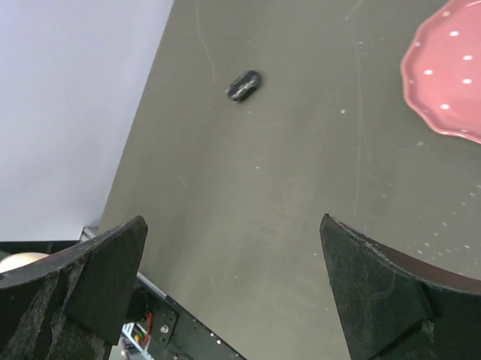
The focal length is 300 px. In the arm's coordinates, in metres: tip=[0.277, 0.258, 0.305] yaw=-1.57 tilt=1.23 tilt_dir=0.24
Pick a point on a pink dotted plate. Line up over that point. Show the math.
Pink dotted plate: pixel (441, 61)
Spot straight below the gripper: (363, 250)
Gap right in the image ≈ 0.122 m
Gap up in the image ≈ 0.221 m
Image right, in the arm's axes = (cos(yaw), sin(yaw)) = (cos(-1.57), sin(-1.57)) = (0.001, -1.000)
Image up, in the arm's axes = (-sin(yaw), cos(yaw)) = (1.000, 0.001)
Move = gap right · image right + gap up · image up = 0.122 · (0.001, -1.000) + 0.221 · (1.000, 0.001) = (0.221, -0.122) m
Target = tip + move = (0.277, 0.258) + (0.221, -0.122) = (0.498, 0.136) m
Length of the move = √(0.221² + (-0.122)²) = 0.252 m
Lined up already (within 0.02 m)? 0.252 ≥ 0.02, so no
